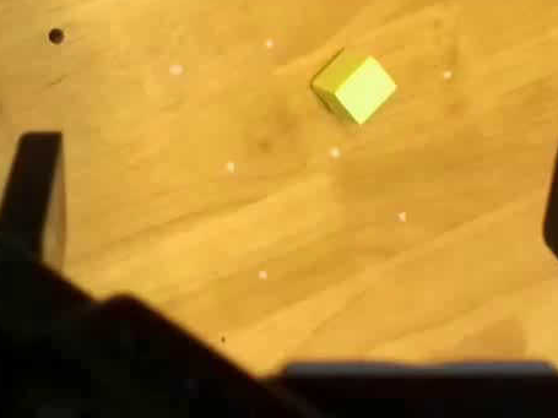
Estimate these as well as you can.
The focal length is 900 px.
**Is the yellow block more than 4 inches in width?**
no

